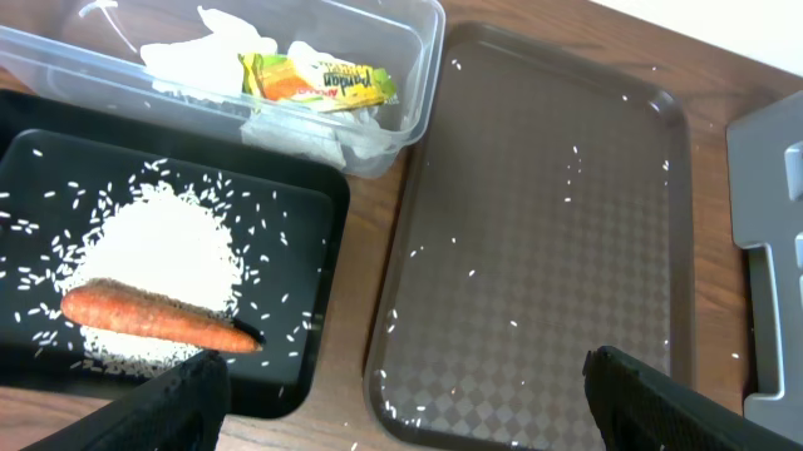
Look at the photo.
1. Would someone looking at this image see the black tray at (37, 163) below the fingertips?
No.
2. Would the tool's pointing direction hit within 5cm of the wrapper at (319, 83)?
no
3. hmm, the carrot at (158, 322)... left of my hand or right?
Pretty sure it's left.
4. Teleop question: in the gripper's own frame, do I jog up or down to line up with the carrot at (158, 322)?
Shift down.
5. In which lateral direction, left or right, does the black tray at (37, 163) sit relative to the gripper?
Looks like left.
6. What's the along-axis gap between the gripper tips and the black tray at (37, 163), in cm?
Close to 22.7cm.
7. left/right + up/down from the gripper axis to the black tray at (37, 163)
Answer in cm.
Shift 28.2cm left and 2.0cm down.
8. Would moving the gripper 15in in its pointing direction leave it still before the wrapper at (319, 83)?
no
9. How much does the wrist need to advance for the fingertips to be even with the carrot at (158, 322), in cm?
About 15.2cm along the axis.
